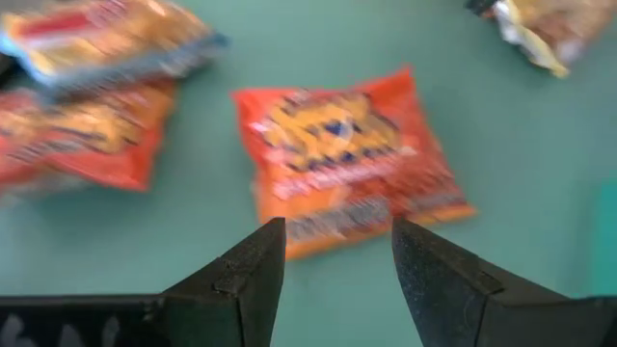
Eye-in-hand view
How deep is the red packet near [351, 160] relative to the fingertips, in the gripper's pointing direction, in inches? 3.7 inches
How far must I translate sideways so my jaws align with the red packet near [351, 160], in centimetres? 1.5 centimetres right
